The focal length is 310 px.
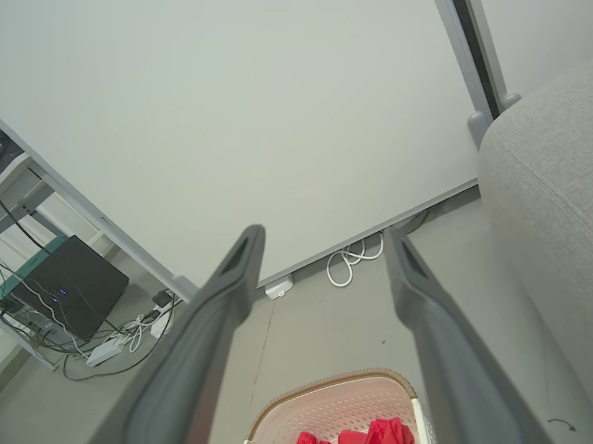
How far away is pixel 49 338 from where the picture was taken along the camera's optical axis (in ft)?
5.576

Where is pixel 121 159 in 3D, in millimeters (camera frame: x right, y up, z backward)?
(-432, 156, -780)

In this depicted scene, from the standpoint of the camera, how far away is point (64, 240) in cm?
184.1

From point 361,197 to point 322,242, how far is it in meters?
0.185

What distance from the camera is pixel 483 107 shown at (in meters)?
0.632

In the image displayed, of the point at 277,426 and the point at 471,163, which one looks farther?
the point at 471,163

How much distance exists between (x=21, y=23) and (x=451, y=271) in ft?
3.468

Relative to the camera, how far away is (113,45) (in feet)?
2.078

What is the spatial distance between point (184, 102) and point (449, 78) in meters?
0.580

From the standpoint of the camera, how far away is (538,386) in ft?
1.347

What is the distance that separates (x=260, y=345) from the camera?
87.8 cm

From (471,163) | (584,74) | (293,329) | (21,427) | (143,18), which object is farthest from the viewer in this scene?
(21,427)

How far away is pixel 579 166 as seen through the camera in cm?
24.1

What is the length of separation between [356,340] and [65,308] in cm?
167.2

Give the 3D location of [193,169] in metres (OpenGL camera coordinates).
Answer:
(-0.258, 0.133, -0.779)

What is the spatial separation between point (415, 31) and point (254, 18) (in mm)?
317

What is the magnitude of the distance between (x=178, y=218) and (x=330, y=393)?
0.617m

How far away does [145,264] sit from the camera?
989mm

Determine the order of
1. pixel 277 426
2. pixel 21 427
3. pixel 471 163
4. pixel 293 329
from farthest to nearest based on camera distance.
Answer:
1. pixel 21 427
2. pixel 293 329
3. pixel 471 163
4. pixel 277 426

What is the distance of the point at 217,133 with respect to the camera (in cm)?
72.1

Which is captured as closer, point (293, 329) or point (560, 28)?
point (560, 28)

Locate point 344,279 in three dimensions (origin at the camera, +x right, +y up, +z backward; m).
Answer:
(0.138, -0.166, -0.866)

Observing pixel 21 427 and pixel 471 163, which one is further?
pixel 21 427
